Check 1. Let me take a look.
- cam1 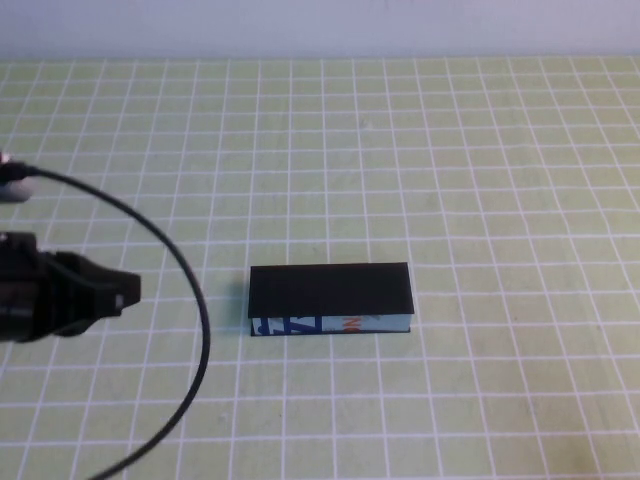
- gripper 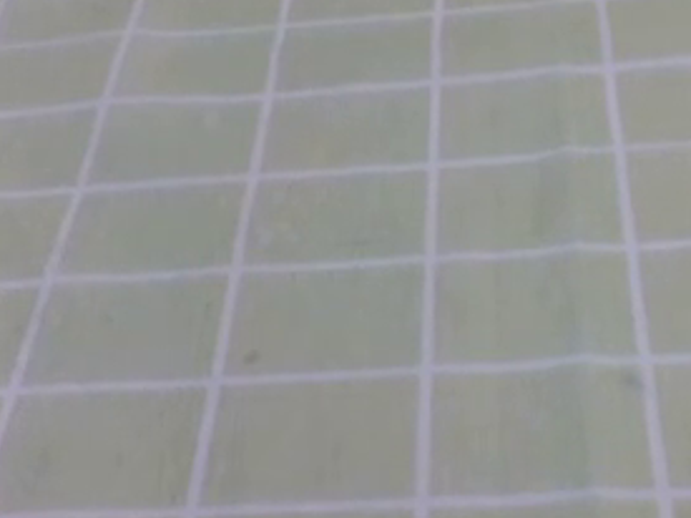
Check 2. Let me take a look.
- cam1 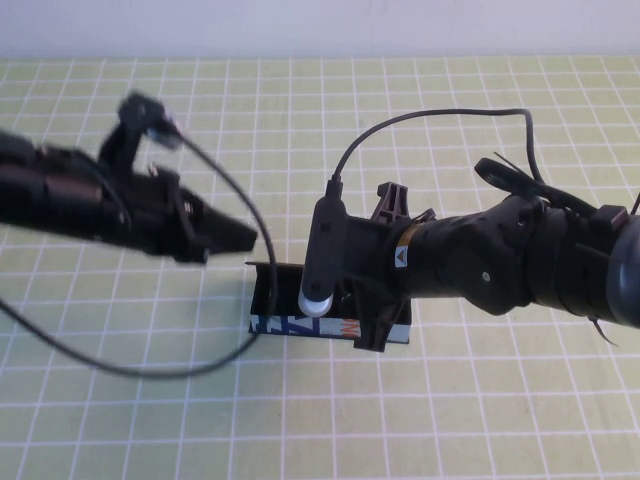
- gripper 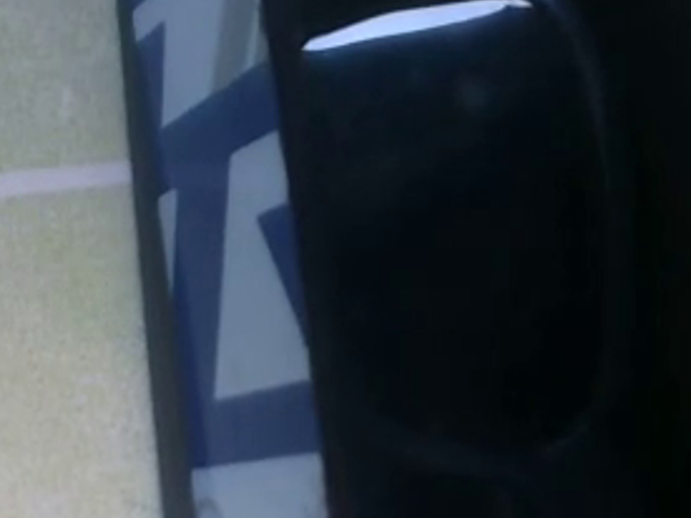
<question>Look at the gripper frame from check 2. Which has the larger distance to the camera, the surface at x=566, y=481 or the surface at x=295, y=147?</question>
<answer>the surface at x=566, y=481</answer>
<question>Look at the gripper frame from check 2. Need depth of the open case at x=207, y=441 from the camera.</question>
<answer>6.7 in</answer>
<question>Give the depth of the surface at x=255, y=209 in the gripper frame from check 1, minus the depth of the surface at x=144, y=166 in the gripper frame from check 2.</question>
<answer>9.0 in</answer>
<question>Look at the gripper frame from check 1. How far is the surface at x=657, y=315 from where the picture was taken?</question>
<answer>14.2 in</answer>
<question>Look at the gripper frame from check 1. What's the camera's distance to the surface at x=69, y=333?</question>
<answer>15.0 in</answer>
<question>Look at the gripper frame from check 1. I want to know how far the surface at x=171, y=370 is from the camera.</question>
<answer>14.4 in</answer>
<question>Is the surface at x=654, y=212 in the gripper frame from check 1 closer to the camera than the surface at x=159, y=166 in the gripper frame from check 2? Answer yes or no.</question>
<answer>no</answer>
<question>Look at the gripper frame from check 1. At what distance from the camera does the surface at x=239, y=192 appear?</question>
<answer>16.5 in</answer>
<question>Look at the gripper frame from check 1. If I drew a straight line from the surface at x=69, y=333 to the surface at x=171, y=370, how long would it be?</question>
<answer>1.3 in</answer>
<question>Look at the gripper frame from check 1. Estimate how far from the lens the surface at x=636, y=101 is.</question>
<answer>16.9 in</answer>
